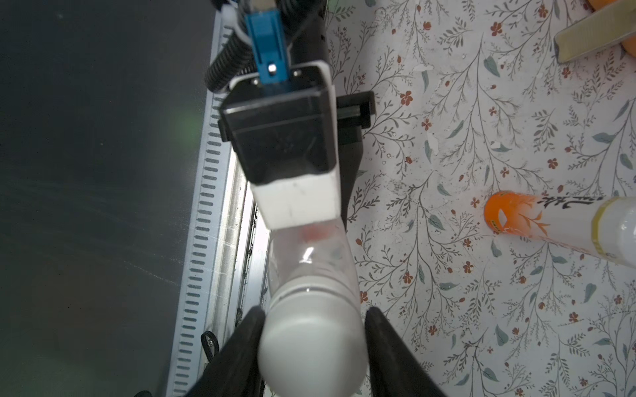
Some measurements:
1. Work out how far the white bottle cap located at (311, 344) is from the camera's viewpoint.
7.3 cm
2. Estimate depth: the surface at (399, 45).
31.4 cm
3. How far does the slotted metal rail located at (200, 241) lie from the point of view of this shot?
31.0 cm
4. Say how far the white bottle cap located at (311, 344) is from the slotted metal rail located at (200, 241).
28.6 cm
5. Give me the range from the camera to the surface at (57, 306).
30.3 cm
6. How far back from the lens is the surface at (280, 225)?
8.0 cm
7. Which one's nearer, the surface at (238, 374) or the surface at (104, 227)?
the surface at (238, 374)
